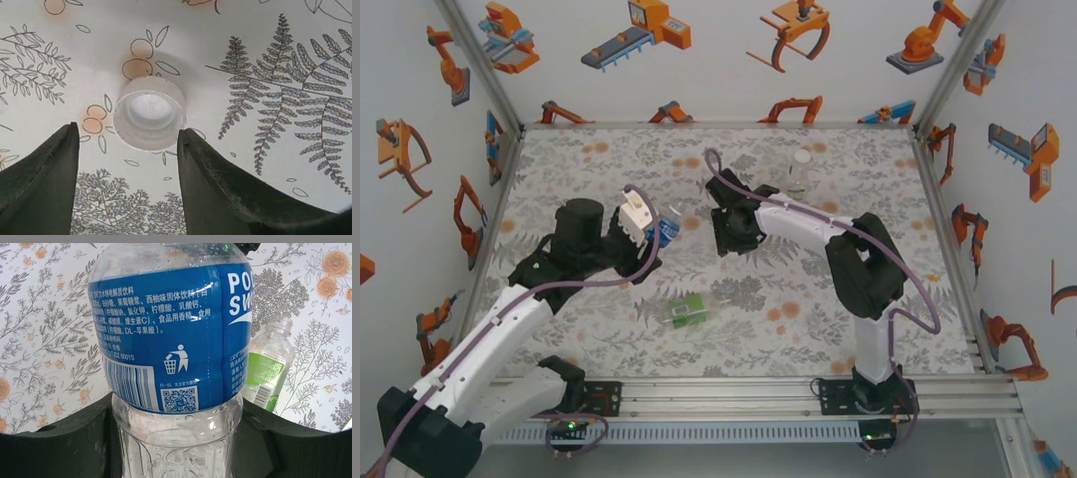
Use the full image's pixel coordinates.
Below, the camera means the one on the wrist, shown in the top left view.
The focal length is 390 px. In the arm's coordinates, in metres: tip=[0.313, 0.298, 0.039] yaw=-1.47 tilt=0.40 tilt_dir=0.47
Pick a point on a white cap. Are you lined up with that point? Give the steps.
White cap: at (150, 112)
Spot straight below the gripper: (136, 103)
Gap right in the image: about 0.007 m
Gap up in the image: about -0.004 m
Image right, in the arm's axes = (cos(yaw), sin(yaw)) = (cos(-1.47), sin(-1.47)) = (0.101, -0.995)
Image up, in the arm's axes = (-sin(yaw), cos(yaw)) = (0.995, 0.101)
Move = gap right * image right + gap up * image up = 0.007 * (0.101, -0.995) + (-0.004) * (0.995, 0.101) = (-0.003, -0.007) m
Goal = tip + move = (0.313, 0.298) + (-0.003, -0.007) = (0.310, 0.291) m
Length of the move = sqrt((-0.003)^2 + (-0.007)^2) = 0.008 m
Lined up (within 0.02 m)? 0.008 < 0.02, so yes
